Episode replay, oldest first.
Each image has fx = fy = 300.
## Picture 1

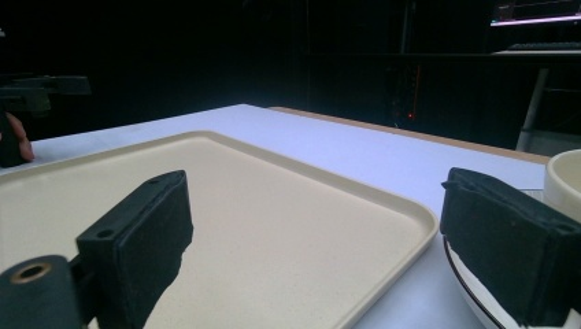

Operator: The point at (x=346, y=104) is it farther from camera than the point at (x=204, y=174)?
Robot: yes
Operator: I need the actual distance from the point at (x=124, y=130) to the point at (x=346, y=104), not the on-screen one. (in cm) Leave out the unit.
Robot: 126.3
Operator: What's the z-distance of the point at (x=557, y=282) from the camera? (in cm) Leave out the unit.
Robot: 6.2
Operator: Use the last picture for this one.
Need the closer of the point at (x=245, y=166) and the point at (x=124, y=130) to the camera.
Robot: point at (x=245, y=166)
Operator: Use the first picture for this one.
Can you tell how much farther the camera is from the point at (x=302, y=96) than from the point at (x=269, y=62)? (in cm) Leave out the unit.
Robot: 22.3
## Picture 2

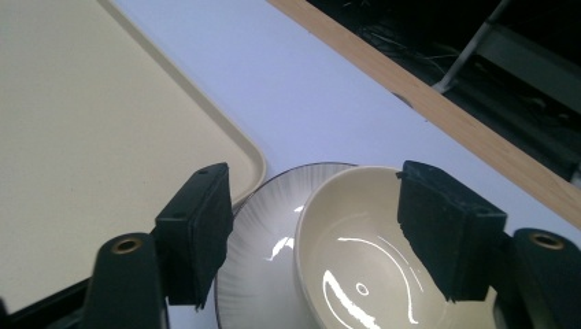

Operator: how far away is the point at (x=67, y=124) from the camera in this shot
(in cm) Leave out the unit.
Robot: 25.0
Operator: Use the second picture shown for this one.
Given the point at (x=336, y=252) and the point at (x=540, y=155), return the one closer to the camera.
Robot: point at (x=336, y=252)
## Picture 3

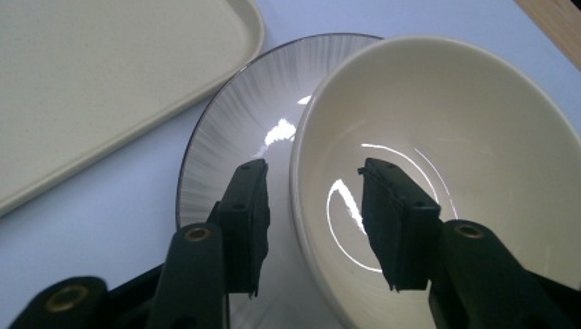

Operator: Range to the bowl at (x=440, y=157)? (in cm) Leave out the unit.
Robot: 15.8
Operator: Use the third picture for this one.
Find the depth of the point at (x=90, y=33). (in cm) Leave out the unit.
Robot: 16.2
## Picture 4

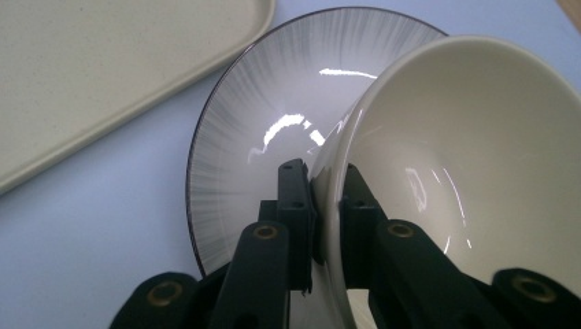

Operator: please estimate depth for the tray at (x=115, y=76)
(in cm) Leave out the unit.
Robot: 14.5
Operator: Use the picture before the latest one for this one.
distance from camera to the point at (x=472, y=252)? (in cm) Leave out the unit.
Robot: 5.9
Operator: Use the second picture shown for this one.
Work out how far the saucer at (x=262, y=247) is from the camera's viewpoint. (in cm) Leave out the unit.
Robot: 20.7
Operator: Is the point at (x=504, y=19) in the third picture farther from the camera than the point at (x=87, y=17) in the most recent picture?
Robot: yes
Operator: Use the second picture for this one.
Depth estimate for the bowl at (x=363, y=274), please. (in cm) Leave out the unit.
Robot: 20.3
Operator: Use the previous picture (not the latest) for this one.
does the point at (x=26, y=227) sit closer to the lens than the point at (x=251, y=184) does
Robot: no
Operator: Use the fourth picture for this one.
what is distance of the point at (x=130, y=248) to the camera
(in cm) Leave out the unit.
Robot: 13.6
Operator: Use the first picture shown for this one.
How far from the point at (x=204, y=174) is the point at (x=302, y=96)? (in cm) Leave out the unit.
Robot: 135.0
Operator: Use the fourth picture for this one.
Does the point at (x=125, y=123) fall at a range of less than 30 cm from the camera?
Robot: yes
